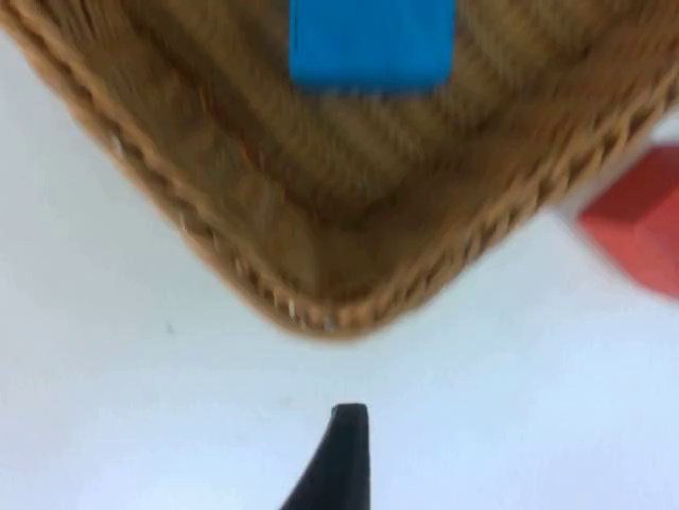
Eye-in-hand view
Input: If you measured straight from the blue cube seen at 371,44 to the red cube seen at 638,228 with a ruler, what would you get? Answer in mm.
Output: 114 mm
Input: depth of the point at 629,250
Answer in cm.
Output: 24.8 cm
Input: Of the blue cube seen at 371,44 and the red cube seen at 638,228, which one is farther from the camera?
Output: the red cube
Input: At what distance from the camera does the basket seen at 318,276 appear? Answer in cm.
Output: 22.3 cm
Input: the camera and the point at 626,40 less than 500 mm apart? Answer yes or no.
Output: yes
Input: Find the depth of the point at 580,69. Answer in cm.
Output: 24.4 cm
